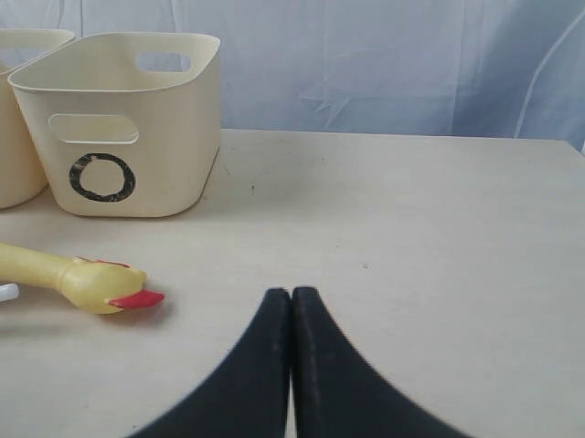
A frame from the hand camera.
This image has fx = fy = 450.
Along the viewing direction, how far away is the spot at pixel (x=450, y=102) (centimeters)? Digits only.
78.9

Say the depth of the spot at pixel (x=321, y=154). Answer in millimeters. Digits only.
623

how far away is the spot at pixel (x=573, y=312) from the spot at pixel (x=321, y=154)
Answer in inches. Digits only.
13.7

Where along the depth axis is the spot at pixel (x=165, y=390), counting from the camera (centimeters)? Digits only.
31.2

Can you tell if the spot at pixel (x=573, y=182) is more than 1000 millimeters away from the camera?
No.

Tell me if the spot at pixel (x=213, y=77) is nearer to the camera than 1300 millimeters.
Yes.

